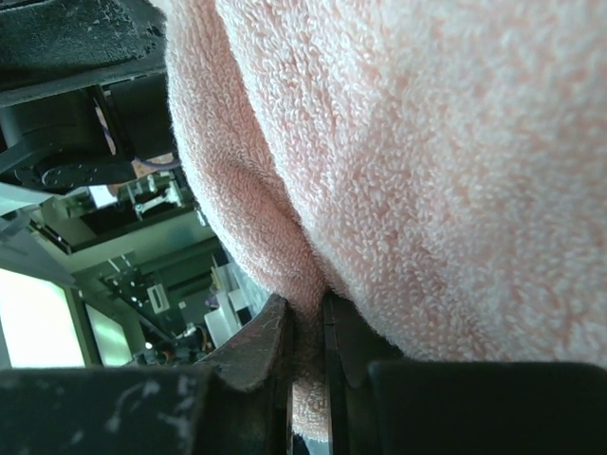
Give me the range from the camera to the point at (495,234).
Around 6.9 cm.
Give me the range from the camera to the point at (35,138).
Around 28.0 cm.
Give me the range from the camera to the point at (283,248).
Around 11.6 cm.
